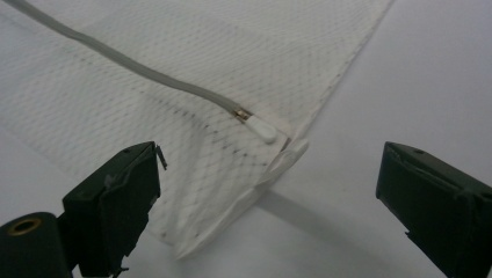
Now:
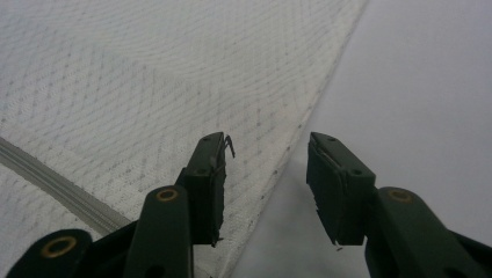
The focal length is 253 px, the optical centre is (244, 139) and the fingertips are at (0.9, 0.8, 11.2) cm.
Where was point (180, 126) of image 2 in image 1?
[260, 60]
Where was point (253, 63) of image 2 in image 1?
[311, 28]
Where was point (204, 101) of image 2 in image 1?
[279, 47]
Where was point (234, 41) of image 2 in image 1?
[297, 15]
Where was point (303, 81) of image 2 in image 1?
[349, 38]
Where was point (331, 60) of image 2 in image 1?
[370, 27]
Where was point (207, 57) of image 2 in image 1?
[277, 24]
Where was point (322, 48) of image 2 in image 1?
[362, 19]
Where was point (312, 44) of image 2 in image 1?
[355, 17]
